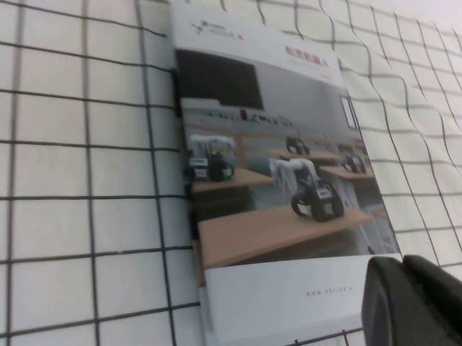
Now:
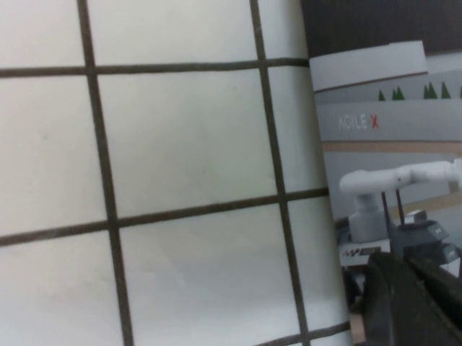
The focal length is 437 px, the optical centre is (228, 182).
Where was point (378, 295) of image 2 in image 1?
on the gripper
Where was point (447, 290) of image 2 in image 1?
on the gripper
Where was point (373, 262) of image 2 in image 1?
on the gripper
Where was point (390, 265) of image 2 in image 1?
on the gripper
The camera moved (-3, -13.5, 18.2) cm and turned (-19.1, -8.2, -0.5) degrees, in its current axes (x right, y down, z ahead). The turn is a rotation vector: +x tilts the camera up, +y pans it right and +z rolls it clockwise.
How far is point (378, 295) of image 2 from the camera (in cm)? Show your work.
In image 1: it moves with the camera, so can't triangulate
Estimated depth ≈ 10.0 cm
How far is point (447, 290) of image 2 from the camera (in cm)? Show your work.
In image 1: it moves with the camera, so can't triangulate
Estimated depth ≈ 9.2 cm
